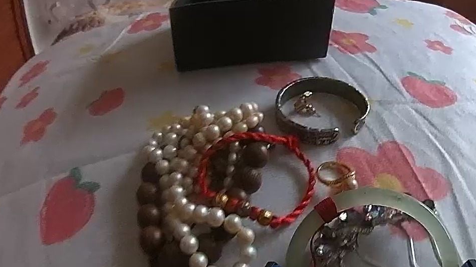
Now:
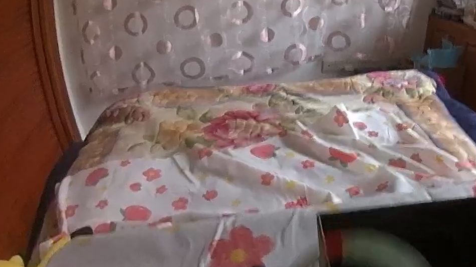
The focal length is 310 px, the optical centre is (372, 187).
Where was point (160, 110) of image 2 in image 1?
[114, 17]
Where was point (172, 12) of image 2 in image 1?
out of view
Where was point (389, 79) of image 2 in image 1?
out of view
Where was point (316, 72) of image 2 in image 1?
out of view
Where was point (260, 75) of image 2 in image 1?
out of view
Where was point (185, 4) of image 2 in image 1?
out of view
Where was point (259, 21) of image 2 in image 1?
out of view
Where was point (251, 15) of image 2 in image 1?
out of view
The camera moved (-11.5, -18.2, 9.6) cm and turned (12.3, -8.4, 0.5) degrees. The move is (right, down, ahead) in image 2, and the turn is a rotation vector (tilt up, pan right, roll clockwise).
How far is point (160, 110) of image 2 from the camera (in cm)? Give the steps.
Match in image 1: (114, 17)
Lens distortion: too large to triangulate
Estimated depth ≈ 86.1 cm
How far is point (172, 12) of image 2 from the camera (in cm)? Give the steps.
Match in image 1: out of view, so can't triangulate
Estimated depth ≈ 126.1 cm
